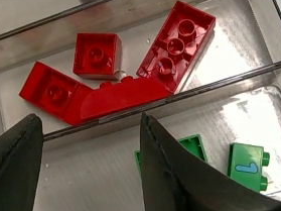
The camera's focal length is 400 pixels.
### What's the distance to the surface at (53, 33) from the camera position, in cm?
29.4cm

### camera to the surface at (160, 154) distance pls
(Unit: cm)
10.7cm

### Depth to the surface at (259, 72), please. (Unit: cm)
24.2cm

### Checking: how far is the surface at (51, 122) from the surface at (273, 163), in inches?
6.8in

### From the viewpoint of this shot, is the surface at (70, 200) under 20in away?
Yes

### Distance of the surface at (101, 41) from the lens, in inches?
12.1in

